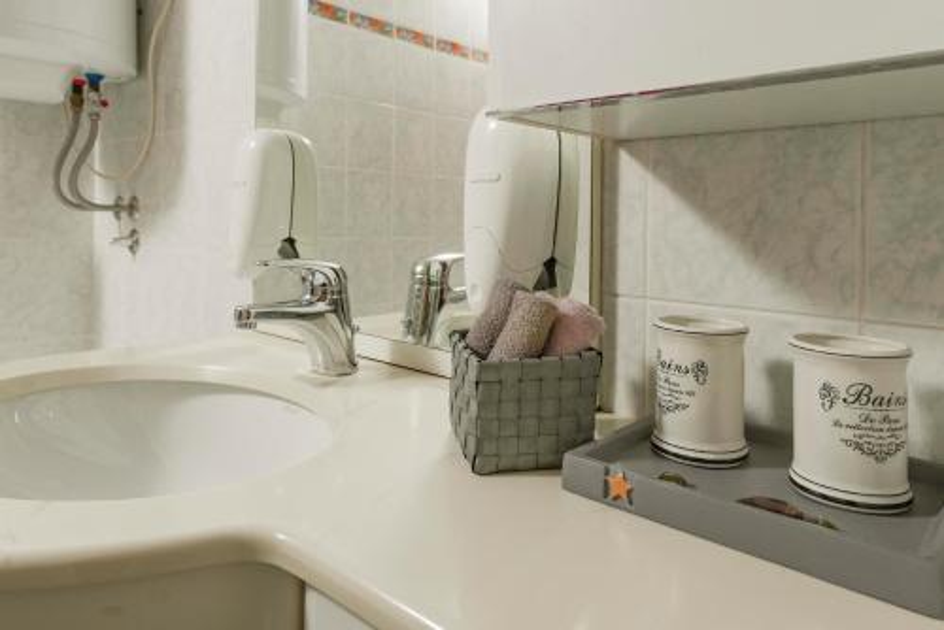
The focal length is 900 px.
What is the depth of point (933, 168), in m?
0.672
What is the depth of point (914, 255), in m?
0.684
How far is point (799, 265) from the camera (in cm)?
73.9
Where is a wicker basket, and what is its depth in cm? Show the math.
Position in the image: (522, 408)
Edges: (450, 415), (595, 400)
Size in pixels = sqrt((595 - 450)^2 + (415 - 400)^2) = 146 px
Actual size: about 11.3 cm
Distance from the camera = focal length * actual size / size in pixels = 900 * 11.3 / 146 = 69.7 cm
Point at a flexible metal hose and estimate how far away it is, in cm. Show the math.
Position in the image: (63, 161)
Edges: (63, 202), (72, 112)
Size in pixels = sqrt((72 - 63)^2 + (202 - 112)^2) = 90 px
Actual size: about 15.6 cm
Distance from the camera = focal length * actual size / size in pixels = 900 * 15.6 / 90 = 156.0 cm
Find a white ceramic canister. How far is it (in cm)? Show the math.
Position in the image: (850, 421)
Edges: (841, 336), (861, 510)
Size in pixels = sqrt((861 - 841)^2 + (510 - 336)^2) = 175 px
Actual size: about 11.6 cm
Distance from the camera = focal length * actual size / size in pixels = 900 * 11.6 / 175 = 59.7 cm
